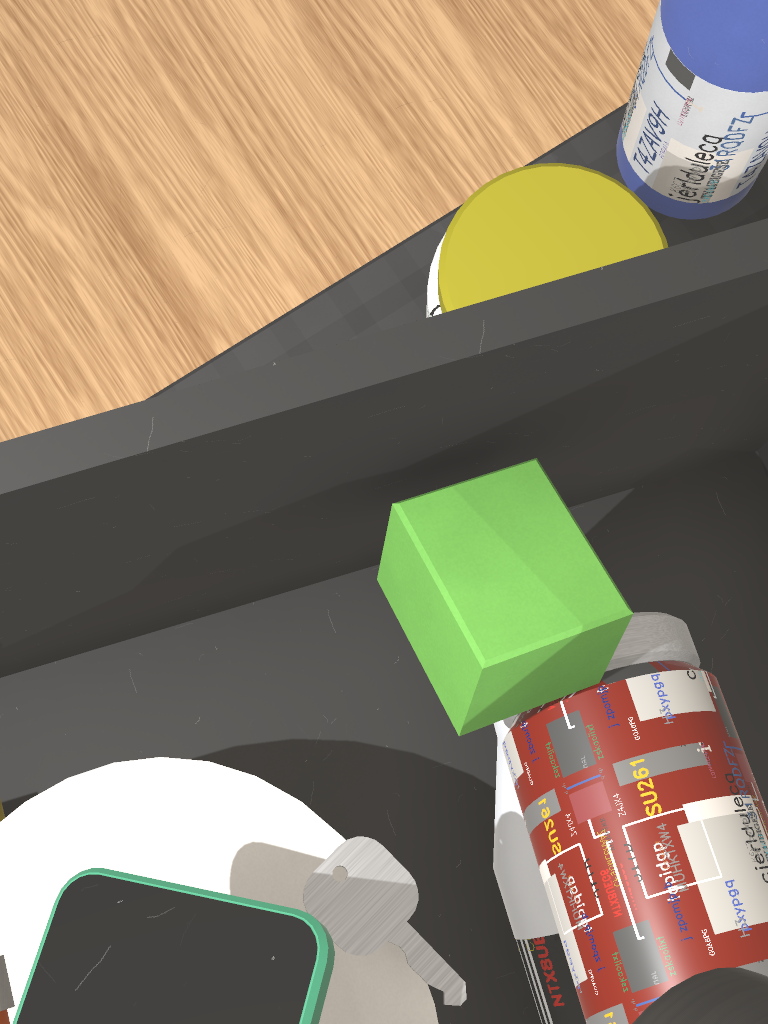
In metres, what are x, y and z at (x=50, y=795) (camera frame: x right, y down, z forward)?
(-0.102, 0.086, 0.438)

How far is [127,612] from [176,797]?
7.0 cm

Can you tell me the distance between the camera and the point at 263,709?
50.7 centimetres

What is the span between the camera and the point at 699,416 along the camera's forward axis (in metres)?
0.435

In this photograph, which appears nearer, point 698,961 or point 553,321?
point 553,321

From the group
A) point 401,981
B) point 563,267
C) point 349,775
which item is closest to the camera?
point 401,981

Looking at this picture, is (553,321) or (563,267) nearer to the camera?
(553,321)

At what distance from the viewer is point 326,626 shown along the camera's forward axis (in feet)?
1.682

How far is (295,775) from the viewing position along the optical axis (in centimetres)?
50.2

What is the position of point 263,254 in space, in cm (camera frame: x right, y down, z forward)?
(-11.9, -25.4, 142.1)

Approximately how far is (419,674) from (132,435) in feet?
0.747

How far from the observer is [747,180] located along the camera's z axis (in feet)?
1.720

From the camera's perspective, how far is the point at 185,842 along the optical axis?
42.2cm

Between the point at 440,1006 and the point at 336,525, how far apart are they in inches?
6.88

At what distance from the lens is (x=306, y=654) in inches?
20.11

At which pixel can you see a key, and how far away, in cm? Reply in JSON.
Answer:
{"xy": [376, 911], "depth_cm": 37.1}

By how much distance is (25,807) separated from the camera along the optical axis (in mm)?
441

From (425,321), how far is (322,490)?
87 millimetres
